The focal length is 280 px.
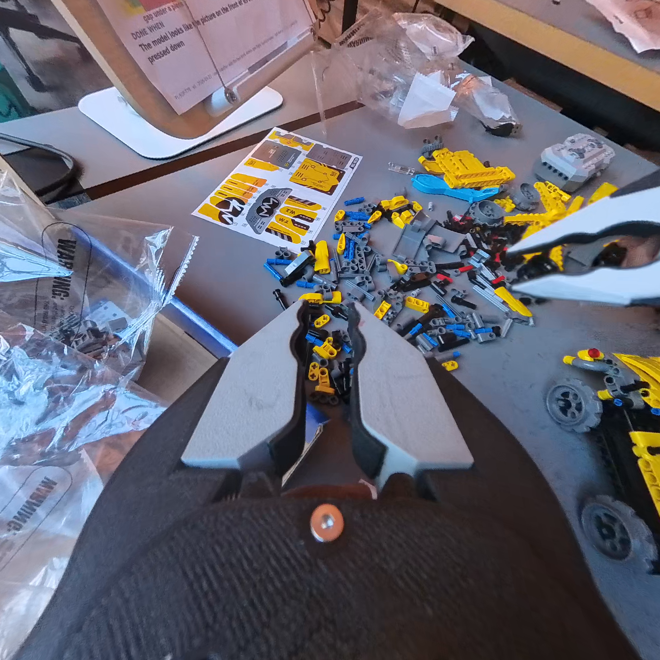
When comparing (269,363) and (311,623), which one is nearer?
(311,623)

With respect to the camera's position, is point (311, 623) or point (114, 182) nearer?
point (311, 623)

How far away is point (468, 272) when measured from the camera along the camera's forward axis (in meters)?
0.285

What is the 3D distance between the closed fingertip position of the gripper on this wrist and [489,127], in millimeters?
461

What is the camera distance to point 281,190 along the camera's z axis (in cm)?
31.9

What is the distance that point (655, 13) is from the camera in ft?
1.354

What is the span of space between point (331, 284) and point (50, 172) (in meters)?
0.325

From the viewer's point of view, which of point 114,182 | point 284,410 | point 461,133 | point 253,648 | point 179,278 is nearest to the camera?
point 253,648

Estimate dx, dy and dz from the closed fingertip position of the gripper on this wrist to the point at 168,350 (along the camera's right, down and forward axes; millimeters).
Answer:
(-127, 31, 66)

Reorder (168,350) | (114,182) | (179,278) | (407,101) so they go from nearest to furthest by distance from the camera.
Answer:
(179,278) < (168,350) < (114,182) < (407,101)

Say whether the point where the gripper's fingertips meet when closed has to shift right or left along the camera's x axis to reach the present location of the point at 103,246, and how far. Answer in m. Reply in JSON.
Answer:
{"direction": "left", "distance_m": 0.126}

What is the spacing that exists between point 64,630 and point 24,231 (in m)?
0.176

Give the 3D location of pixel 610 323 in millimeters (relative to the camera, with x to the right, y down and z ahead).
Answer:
(283, -7, 279)

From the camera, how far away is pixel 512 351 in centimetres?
25.3

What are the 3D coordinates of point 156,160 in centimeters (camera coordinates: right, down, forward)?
(-20.1, -19.6, 32.0)

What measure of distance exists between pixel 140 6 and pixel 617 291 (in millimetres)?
390

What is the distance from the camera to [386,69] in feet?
1.015

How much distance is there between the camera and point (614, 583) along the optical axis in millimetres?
180

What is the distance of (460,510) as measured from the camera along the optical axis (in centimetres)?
5.5

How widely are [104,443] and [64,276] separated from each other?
0.094 meters

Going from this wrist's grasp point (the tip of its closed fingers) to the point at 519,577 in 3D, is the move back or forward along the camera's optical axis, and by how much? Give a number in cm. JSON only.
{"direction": "back", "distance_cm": 10.9}

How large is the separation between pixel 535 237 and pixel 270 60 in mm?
316

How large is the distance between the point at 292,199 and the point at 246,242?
8.0 cm

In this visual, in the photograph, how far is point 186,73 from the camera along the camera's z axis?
0.771 ft

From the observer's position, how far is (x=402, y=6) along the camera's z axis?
2.593m

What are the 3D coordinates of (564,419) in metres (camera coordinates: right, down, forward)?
(0.180, 0.068, 0.213)

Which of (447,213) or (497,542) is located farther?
(447,213)
